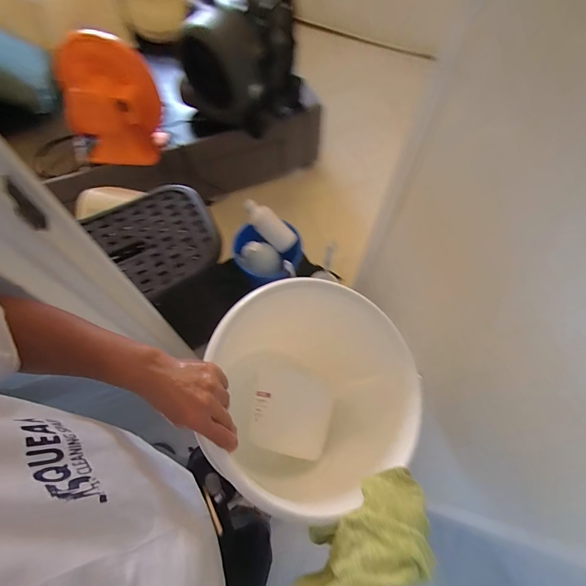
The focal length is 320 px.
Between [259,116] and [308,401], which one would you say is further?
[259,116]

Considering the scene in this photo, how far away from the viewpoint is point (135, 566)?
23.1 centimetres

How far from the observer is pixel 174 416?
1.104ft

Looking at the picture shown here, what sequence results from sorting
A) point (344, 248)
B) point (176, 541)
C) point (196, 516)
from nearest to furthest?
point (176, 541)
point (196, 516)
point (344, 248)

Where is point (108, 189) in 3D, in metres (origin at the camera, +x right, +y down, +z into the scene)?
(-0.657, -0.369, 1.148)

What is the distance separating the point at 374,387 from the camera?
19.67 inches

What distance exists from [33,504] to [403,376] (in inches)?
16.49

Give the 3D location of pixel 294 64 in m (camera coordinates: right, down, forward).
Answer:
(0.004, -0.901, 1.273)

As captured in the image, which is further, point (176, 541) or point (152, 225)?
point (152, 225)

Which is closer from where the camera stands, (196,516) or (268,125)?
(196,516)

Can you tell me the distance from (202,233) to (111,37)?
35.72 inches

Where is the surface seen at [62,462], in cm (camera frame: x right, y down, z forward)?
(-16.8, 12.3, 23.5)

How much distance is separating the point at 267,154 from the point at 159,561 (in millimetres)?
1565

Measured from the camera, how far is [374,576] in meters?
0.29

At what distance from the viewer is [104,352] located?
0.34 m

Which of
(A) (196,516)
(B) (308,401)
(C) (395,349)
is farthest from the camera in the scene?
(B) (308,401)

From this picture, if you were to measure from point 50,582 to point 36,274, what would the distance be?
35.3 cm

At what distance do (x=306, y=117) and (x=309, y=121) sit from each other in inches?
1.19

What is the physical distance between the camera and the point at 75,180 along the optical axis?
1.30 metres

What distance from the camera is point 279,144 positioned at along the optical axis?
151.9cm

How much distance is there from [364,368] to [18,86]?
6.637 ft

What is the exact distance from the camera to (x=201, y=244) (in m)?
0.85

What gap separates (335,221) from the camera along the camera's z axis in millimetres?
1572
